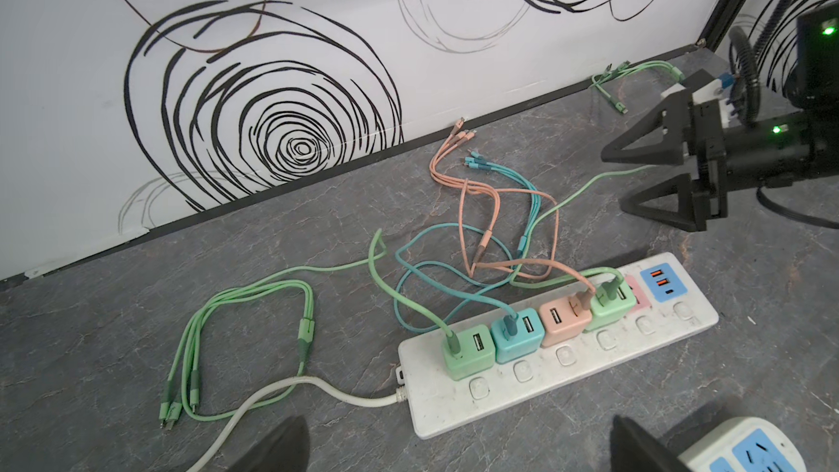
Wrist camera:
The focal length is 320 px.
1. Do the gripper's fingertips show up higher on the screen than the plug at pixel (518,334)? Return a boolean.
False.
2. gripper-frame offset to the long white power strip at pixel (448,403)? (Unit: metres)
Move the gripper 0.007 m left, 0.149 m down and 0.130 m forward.
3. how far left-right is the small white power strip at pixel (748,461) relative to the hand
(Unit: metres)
Just about 0.227 m right.
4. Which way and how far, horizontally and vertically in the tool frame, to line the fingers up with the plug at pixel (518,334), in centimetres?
To center the plug at pixel (518,334) on the tool axis, the gripper moves 5.0 cm right and 8.8 cm down.
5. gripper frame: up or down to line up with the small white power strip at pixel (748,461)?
Move the gripper down.
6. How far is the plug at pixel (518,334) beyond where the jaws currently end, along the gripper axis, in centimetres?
14.0 cm along the approach axis.
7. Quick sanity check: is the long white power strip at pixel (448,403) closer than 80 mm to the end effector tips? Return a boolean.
False
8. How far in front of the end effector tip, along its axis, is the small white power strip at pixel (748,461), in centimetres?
9.0 cm forward.
